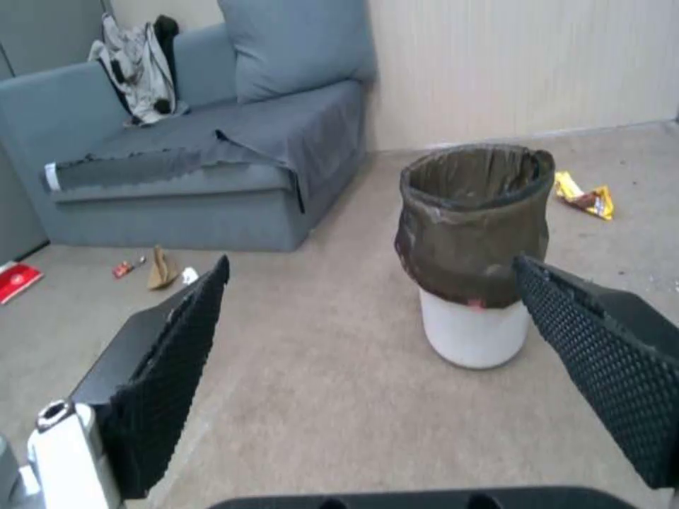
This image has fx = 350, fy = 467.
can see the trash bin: true
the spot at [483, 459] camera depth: 52.0cm
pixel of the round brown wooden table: not found
